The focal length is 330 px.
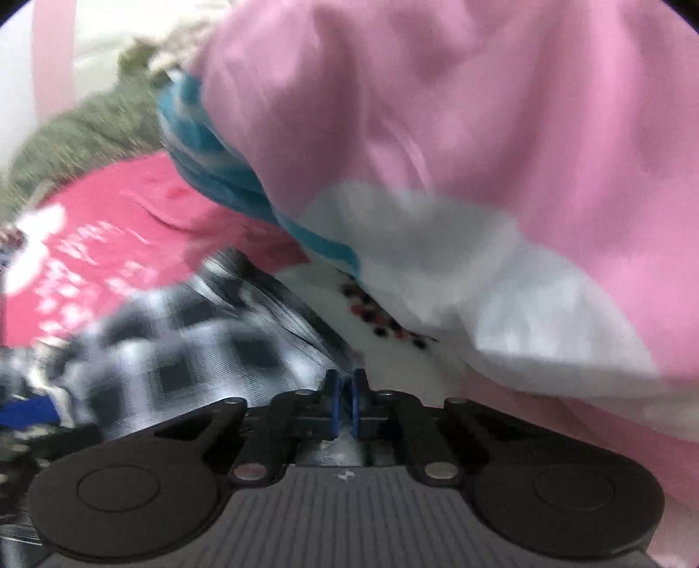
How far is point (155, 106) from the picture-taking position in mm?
365

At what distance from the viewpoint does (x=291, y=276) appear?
251 millimetres

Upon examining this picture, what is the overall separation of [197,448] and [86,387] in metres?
0.146

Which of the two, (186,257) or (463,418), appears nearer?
(463,418)

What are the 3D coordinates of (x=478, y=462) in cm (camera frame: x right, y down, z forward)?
(3.0, 3.7, 6.4)

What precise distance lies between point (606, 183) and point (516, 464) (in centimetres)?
5.7

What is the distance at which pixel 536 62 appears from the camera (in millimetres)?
38

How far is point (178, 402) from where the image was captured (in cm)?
15.2

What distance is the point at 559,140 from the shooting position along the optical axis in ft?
0.140

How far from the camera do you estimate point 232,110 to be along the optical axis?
0.277 feet

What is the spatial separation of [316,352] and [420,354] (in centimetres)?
7.3

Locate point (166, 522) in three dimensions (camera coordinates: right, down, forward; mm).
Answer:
(-30, 36, 38)

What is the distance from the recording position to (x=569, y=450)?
57 millimetres

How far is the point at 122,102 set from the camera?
34.8 centimetres

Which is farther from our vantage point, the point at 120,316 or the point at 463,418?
the point at 120,316

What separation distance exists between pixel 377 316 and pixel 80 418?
20.8cm

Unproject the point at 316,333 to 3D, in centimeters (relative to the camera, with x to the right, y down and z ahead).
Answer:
(-1.9, 2.0, 19.3)

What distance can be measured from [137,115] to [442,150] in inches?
20.26

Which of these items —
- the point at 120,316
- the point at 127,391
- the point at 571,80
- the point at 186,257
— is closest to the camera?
the point at 571,80

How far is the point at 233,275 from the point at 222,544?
7.45 inches

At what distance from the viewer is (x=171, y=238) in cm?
27.2

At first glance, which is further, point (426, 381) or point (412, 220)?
point (426, 381)

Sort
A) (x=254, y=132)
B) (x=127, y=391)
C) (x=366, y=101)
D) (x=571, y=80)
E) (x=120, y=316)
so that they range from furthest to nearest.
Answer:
(x=120, y=316) > (x=127, y=391) > (x=254, y=132) > (x=366, y=101) > (x=571, y=80)
